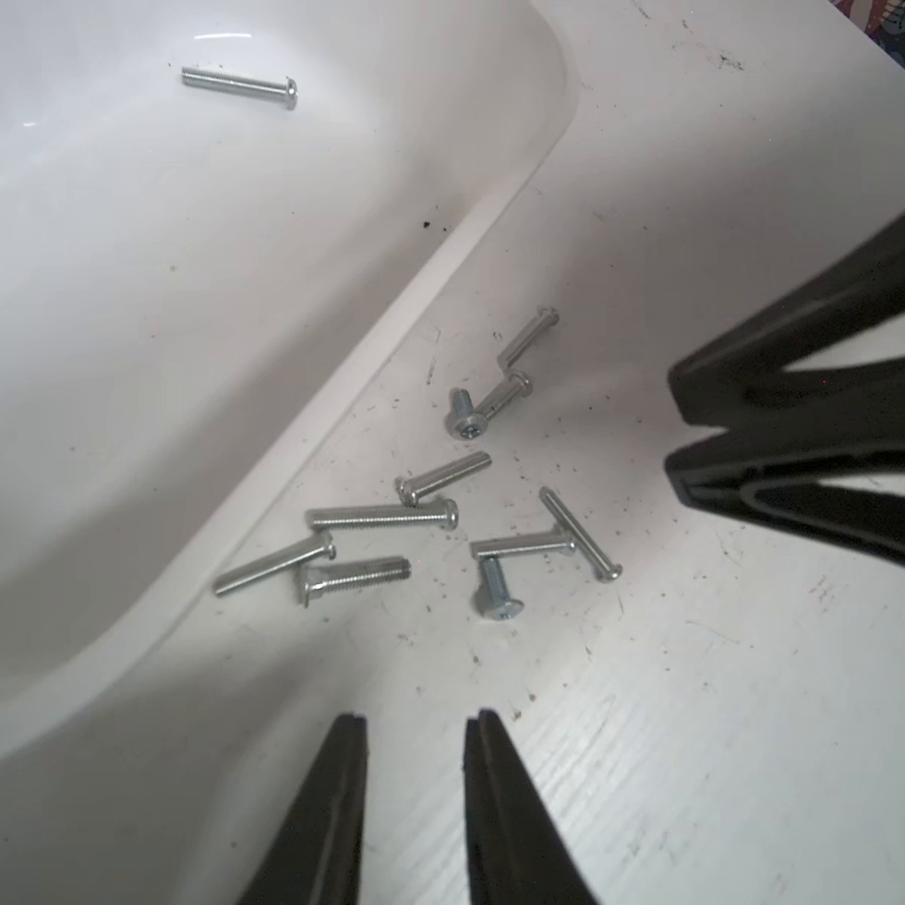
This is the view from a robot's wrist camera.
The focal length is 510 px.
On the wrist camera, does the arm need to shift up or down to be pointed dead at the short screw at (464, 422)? Up.
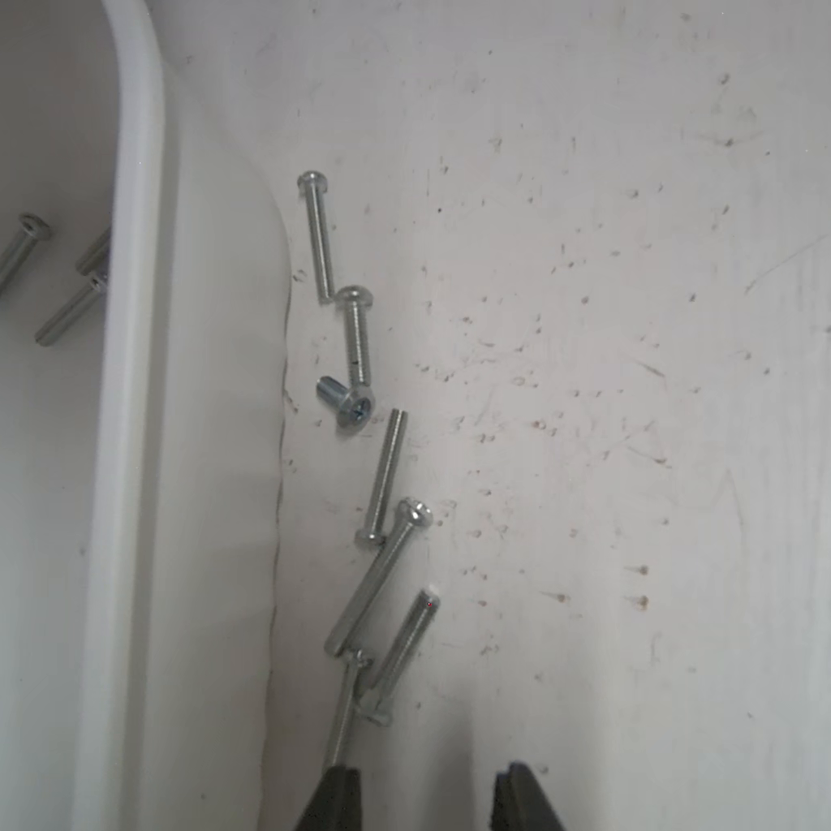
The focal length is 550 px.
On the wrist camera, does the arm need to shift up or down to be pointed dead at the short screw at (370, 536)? Up.
